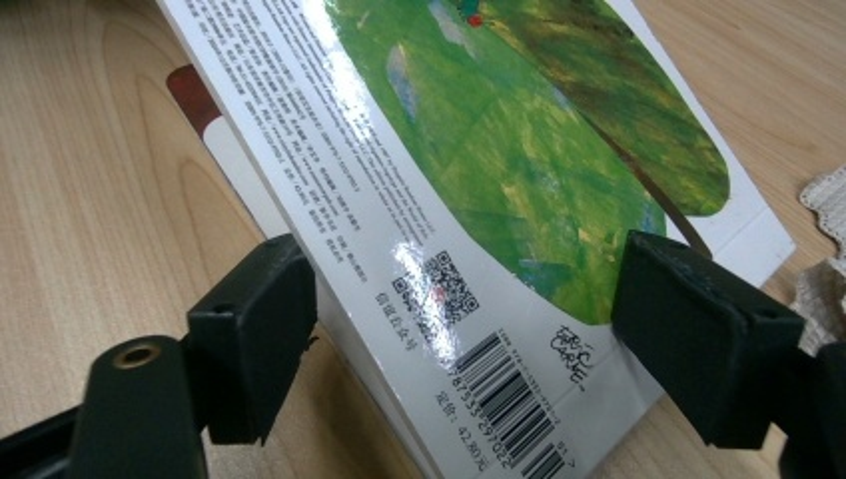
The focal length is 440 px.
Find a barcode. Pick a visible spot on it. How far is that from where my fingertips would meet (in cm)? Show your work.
Where the fingertips would meet: pixel (456, 264), depth ≈ 11.2 cm
Barcode: pixel (511, 412), depth ≈ 9.3 cm
Ahead = object depth - fingertip depth = 9.3 - 11.2 = -1.9 cm
Right of the fingertips ≈ 1.0 cm
Down from the fingertips ≈ 3.1 cm
Distance = √(ahead² + right² + down²) = √((-1.9)² + 1.0² + 3.1²) = 3.8 cm
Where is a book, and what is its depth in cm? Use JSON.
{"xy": [459, 136], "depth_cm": 10.4}
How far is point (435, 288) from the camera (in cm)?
9.5
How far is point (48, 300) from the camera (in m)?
0.11
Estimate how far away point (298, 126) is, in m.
0.09
